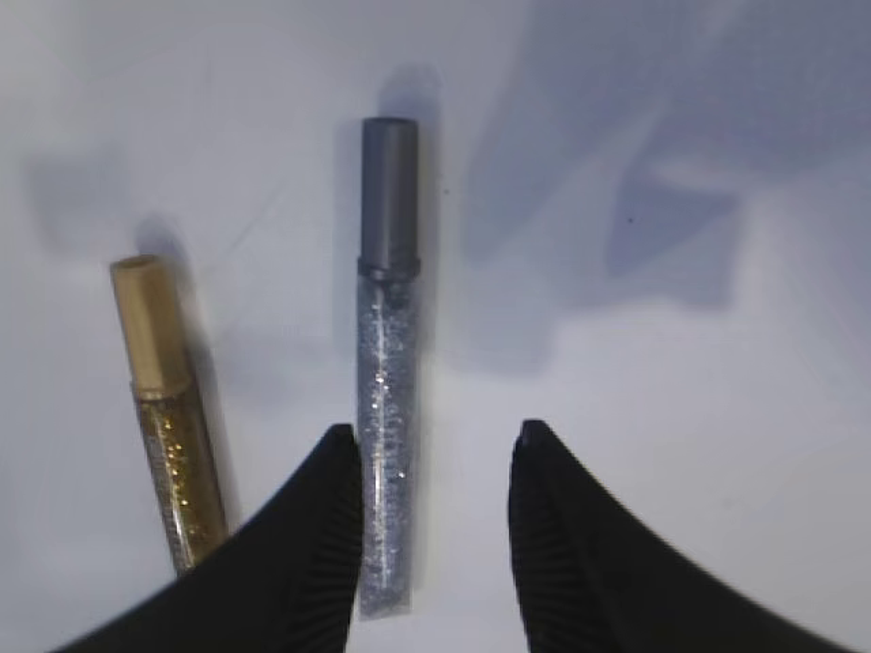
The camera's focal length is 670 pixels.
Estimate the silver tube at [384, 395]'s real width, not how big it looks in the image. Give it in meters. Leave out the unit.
0.014
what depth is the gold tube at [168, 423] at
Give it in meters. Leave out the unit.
0.165
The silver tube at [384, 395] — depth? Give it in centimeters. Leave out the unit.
15.8
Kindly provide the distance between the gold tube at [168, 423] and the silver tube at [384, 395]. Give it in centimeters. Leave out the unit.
5.5
